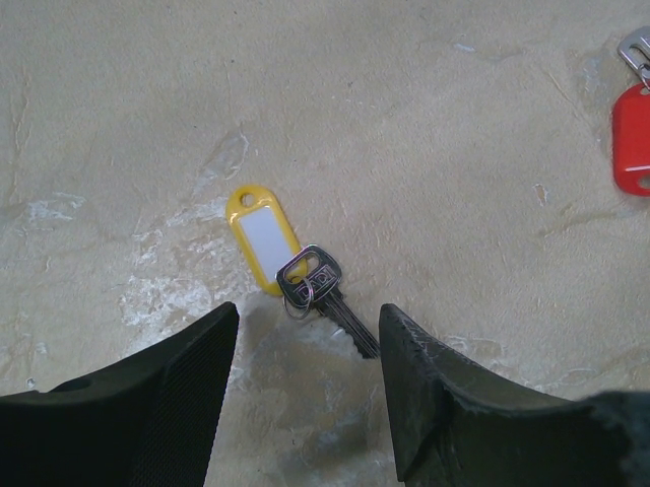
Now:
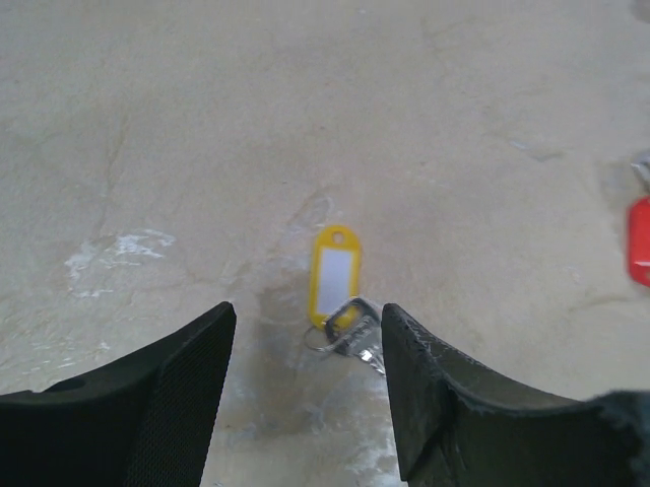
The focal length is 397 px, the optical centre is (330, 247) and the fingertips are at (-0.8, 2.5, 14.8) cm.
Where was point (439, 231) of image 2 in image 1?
[372, 159]
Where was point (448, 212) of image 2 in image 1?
[382, 136]
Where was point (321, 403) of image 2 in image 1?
[247, 357]
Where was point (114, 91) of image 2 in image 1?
[11, 53]
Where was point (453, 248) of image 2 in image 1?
[390, 175]
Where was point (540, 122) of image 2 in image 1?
[493, 17]
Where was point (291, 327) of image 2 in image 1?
[211, 280]
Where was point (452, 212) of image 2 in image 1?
[387, 135]
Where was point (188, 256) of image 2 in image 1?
[99, 215]
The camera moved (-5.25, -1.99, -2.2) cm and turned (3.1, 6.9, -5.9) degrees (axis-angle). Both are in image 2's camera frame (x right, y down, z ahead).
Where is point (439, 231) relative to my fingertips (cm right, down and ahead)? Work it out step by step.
Same point in image 1: (372, 159)
Lens distortion: small
Corrected for the turn = (372, 159) rotated by (-3.1, -6.9, 5.9) degrees = (331, 184)
Parallax in x = 331 - 439 = -108 px
Pixels from centre = 331 - 330 = 1 px
Depth = (focal length * move right - pixels from centre * move ahead) / parallax = (397 * (-5.25) - 1 * (-2.2)) / (-108) = (-2084.25 - (-2.2)) / (-108) = -2082.05 / (-108) = 19.3 cm
Right of the camera = (x - centre x) * depth / focal length = (439 - 330) * 19.3 / 397 = 5.3 cm
Down from the camera = (y - centre y) * depth / focal length = (231 - 247) * 19.3 / 397 = -0.8 cm
From the fingertips = (right, down, depth) - fingertips = (5.3, -0.8, 19.3) - (-0.8, 2.5, 14.8) = (6.1, -3.3, 4.5) cm
Between the fingers? no
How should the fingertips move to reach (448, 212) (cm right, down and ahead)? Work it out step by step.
Same point in image 1: (382, 136)
Lens distortion: small
Corrected for the turn = (382, 136) rotated by (-3.1, -6.9, 5.9) degrees = (343, 163)
Parallax in x = 343 - 448 = -105 px
Pixels from centre = 343 - 330 = 13 px
Depth = (focal length * move right - pixels from centre * move ahead) / parallax = (397 * (-5.25) - 13 * (-2.2)) / (-105) = (-2084.25 - (-28.6)) / (-105) = -2055.65 / (-105) = 19.6 cm
Right of the camera = (x - centre x) * depth / focal length = (448 - 330) * 19.6 / 397 = 5.8 cm
Down from the camera = (y - centre y) * depth / focal length = (212 - 247) * 19.6 / 397 = -1.7 cm
From the fingertips = (right, down, depth) - fingertips = (5.8, -1.7, 19.6) - (-0.8, 2.5, 14.8) = (6.6, -4.2, 4.8) cm
Between the fingers? no
